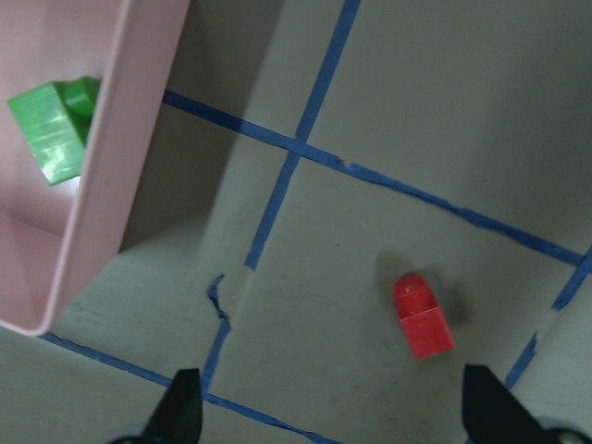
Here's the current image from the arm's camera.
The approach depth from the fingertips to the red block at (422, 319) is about 14.6 centimeters.
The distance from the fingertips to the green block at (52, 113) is 25.1 centimeters.
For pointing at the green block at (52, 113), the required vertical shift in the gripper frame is up.
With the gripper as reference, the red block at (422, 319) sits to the right.
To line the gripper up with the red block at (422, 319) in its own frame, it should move 7.7 centimeters to the right and 2.5 centimeters down.
